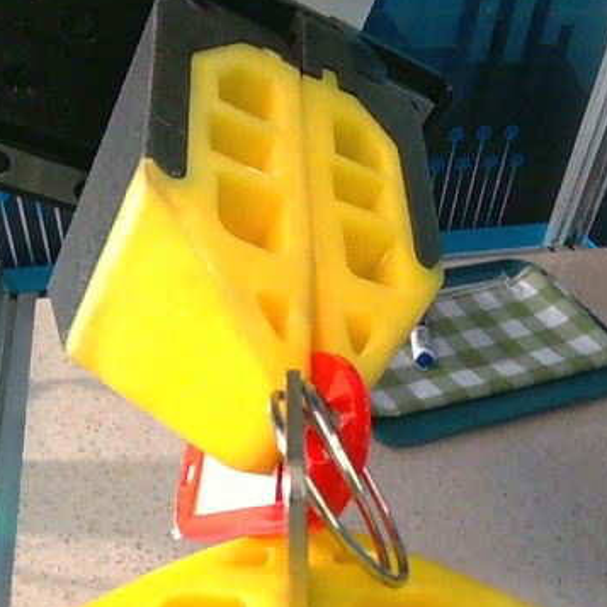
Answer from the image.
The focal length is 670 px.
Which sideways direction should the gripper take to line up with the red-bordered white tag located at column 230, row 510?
left
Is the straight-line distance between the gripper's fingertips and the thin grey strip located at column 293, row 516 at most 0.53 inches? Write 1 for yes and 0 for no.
0
